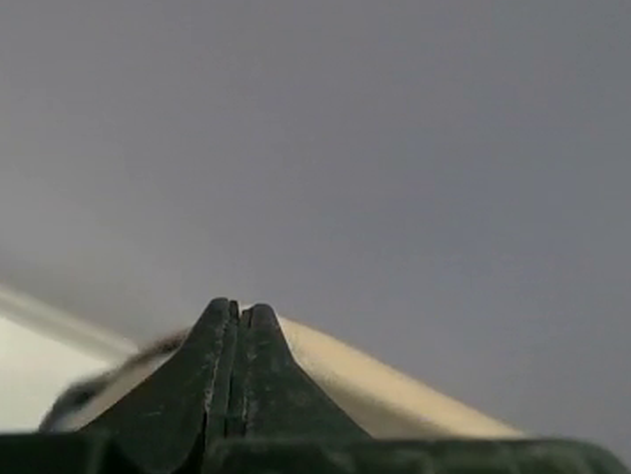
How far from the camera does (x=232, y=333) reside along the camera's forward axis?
122mm

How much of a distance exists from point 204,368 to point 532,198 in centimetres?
55.4

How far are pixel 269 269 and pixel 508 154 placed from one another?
0.236 m

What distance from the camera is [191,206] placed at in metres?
0.598

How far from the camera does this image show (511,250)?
2.143 ft

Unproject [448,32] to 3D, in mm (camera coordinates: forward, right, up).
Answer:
(508, 96, 148)

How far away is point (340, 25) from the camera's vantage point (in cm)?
50.0

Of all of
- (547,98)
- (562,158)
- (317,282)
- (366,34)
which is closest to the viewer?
(366,34)

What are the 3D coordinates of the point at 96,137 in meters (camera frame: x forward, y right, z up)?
(0.547, -0.177, 0.080)

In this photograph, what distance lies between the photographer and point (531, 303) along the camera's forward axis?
70.3 centimetres

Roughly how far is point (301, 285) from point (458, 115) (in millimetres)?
222

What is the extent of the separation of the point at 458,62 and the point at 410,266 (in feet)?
0.685

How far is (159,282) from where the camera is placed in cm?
65.5

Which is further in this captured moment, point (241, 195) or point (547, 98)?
point (241, 195)

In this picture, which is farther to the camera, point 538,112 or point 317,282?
point 317,282

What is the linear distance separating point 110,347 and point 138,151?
229 millimetres

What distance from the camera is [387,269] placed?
0.662 m

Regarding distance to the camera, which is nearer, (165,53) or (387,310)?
(165,53)

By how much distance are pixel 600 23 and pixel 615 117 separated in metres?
0.086

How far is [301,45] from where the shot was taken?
0.508 metres

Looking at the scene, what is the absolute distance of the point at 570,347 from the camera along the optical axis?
75.2cm

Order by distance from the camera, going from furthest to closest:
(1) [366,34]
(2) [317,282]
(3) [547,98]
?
(2) [317,282], (3) [547,98], (1) [366,34]

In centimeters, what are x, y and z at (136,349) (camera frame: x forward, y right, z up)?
(70.7, -18.5, -11.6)
